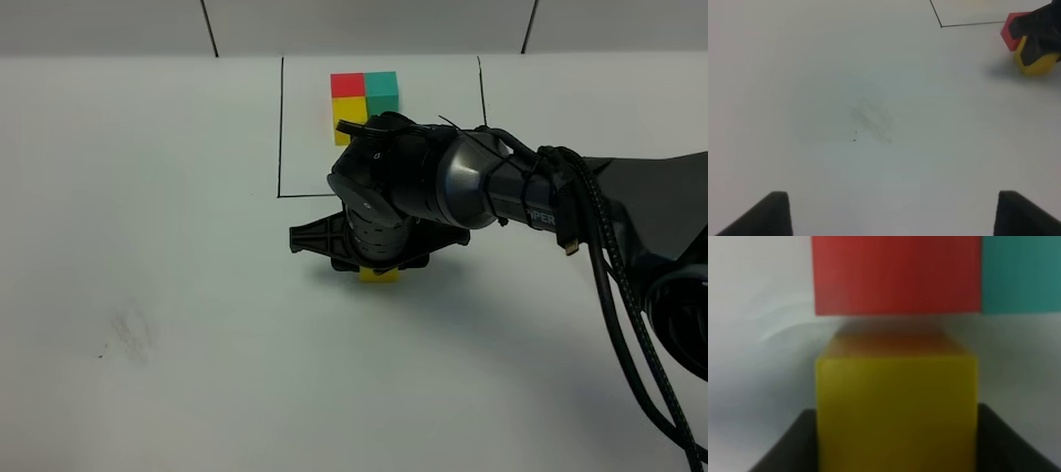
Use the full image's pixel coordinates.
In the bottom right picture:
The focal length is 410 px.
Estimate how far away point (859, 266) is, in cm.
10.2
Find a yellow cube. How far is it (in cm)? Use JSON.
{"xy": [896, 417], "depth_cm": 10.0}
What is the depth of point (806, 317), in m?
0.13
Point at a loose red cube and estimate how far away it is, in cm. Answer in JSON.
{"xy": [896, 236], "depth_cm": 10.1}
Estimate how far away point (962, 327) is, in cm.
13.4
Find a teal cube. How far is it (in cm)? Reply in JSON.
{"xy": [1037, 236], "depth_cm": 10.0}
